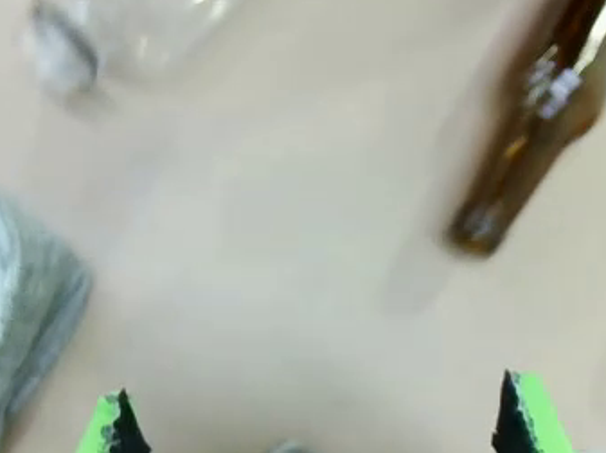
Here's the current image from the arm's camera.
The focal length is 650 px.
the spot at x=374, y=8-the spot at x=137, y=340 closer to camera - the spot at x=137, y=340
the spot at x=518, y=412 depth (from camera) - 0.122 m
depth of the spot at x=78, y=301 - 0.275 m
